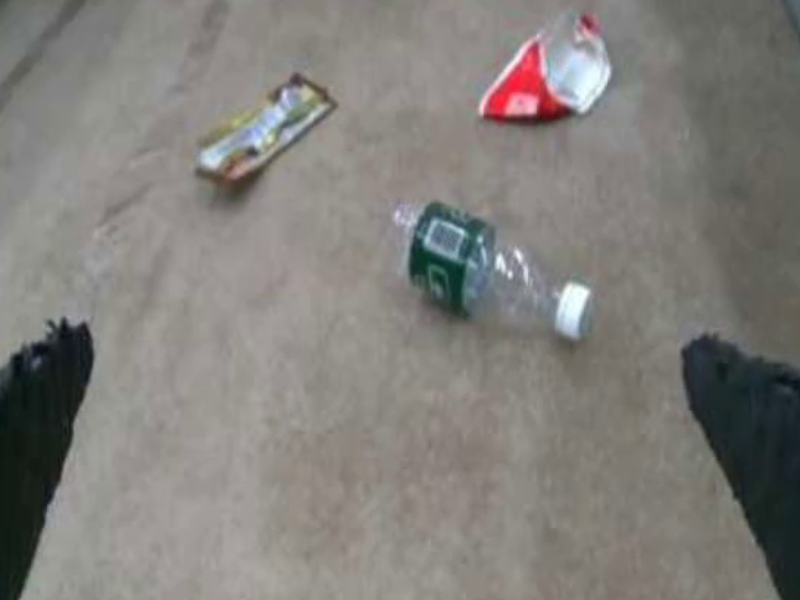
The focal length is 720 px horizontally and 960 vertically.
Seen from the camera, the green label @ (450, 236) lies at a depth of 589 millimetres.
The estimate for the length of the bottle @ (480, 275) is 174 millimetres.
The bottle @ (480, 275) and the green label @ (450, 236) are 34 millimetres apart.
